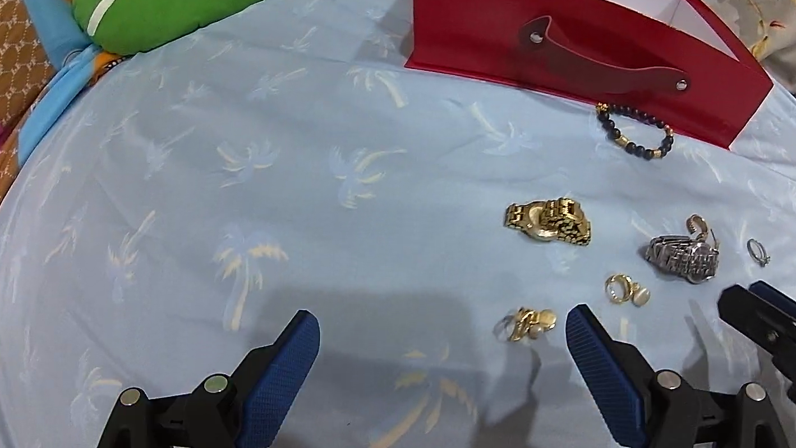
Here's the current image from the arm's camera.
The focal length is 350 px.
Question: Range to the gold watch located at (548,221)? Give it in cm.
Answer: 16.6 centimeters

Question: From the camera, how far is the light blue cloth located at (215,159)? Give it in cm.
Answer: 18.6 centimeters

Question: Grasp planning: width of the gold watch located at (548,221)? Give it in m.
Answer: 0.021 meters

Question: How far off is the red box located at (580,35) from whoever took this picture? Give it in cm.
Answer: 21.5 centimeters

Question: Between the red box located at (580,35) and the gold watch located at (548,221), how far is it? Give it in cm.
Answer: 15.2 centimeters

